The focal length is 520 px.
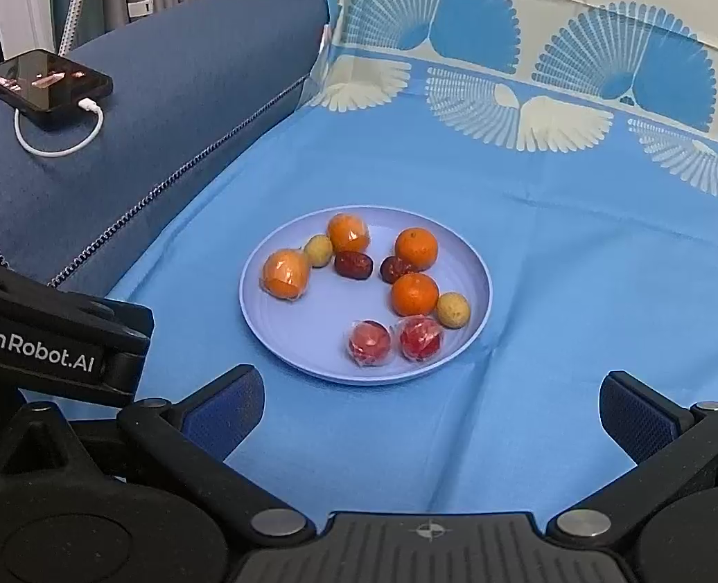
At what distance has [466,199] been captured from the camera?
0.53 m

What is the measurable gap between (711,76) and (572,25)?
0.718 feet

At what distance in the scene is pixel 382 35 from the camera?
696mm

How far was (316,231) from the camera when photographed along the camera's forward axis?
470mm

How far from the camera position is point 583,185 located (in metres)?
0.54

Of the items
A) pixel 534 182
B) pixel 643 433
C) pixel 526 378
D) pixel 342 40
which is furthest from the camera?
pixel 342 40

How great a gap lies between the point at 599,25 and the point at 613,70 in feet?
0.23

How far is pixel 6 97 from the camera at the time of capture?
0.36 metres

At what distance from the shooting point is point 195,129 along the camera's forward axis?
504 millimetres

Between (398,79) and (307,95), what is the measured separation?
5.38 inches

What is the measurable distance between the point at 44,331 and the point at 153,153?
0.37 meters

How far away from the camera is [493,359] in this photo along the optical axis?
14.48 inches

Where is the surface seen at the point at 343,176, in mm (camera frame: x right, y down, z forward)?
(-18, -126, 561)

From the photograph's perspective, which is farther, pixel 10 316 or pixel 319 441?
pixel 319 441

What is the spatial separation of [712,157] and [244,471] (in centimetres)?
69.0

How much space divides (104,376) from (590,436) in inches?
11.79

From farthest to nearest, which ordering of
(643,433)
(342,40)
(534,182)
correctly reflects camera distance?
(342,40)
(534,182)
(643,433)

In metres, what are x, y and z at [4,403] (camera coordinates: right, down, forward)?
(-0.104, 0.034, 0.122)

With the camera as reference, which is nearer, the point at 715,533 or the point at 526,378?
the point at 715,533

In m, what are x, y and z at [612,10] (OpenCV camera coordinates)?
(0.339, -0.386, 0.573)

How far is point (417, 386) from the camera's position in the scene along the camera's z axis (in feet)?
1.17

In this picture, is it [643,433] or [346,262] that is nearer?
[643,433]

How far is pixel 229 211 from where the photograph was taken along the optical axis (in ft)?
1.66
